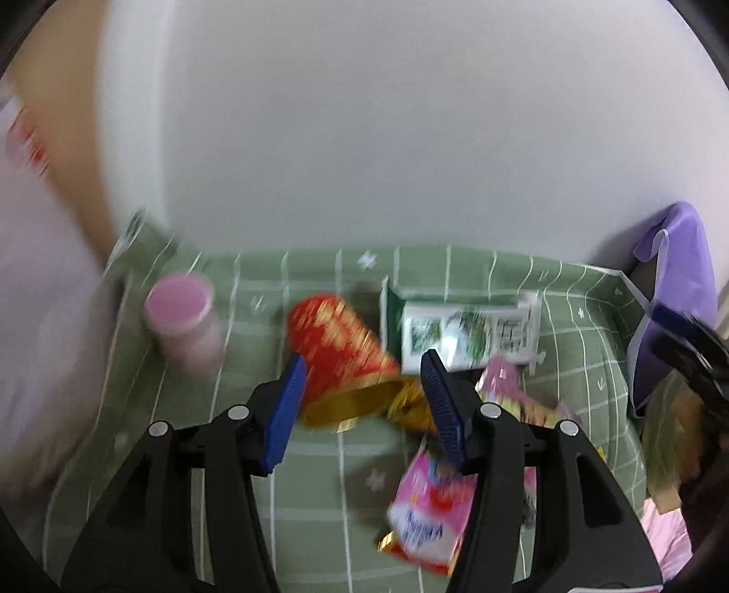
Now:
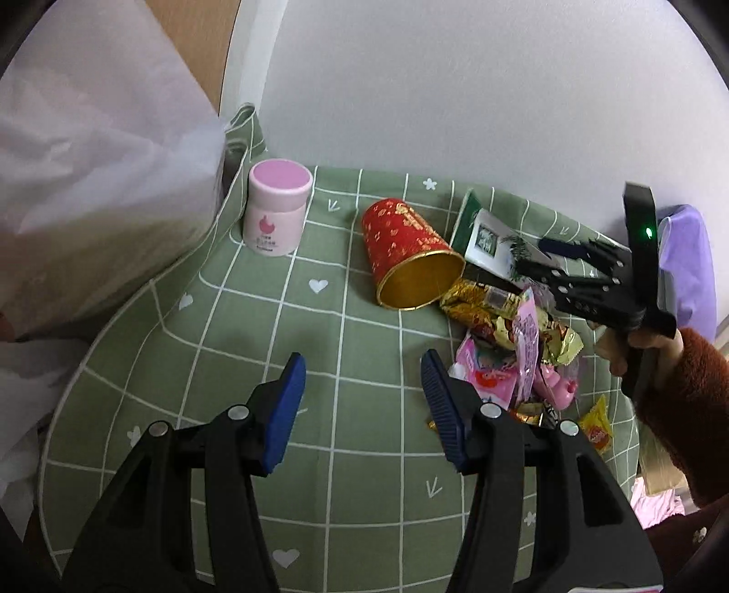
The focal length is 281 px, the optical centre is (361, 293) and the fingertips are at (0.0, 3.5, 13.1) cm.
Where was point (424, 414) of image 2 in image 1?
[372, 535]
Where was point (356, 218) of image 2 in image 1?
[286, 318]
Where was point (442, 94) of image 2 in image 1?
[363, 141]
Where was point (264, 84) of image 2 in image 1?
[159, 172]
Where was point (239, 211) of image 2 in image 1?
[145, 350]
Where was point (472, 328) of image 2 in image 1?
[428, 433]
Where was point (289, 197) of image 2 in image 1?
[189, 329]
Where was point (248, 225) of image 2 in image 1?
[163, 357]
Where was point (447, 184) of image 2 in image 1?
[389, 256]
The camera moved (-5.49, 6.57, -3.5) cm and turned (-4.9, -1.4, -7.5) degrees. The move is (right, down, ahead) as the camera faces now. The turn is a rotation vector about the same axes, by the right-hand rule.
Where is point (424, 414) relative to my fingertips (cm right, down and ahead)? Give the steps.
In image 1: (372, 535)
Lens distortion: too large to triangulate
Estimated depth ≈ 18.5 cm
Right of the camera ≈ 4.5 cm
Down from the camera ≈ 8.7 cm
From the fingertips = (right, down, depth) − fingertips = (4.5, 8.7, 18.5) − (0.0, 3.5, 13.1) = (4.5, 5.2, 5.4) cm
Is that point where the fingertips would close? no
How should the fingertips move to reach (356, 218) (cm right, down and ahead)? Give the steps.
In image 1: (286, 318)
Lens distortion: small
With the camera's turn undone = (286, 318) rotated by (4.9, 1.4, 7.5) degrees = (292, 284)
Shift in y = 284 − 218 = 66 px
Pixels from centre = 284 − 293 = -9 px
Depth = (focal length × move down − pixels from centre × move ahead) / shift = (281 × 6.57 − (-9) × (-3.5)) / 66 = (1846.17 − 31.5) / 66 = 1814.67 / 66 = 27.5 cm
Right of the camera ≈ -0.5 cm
Down from the camera ≈ -7.6 cm
From the fingertips = (right, down, depth) − fingertips = (-0.5, -7.6, 27.5) − (0.0, 3.5, 13.1) = (-0.5, -11.1, 14.4) cm
Is that point where the fingertips would close? no
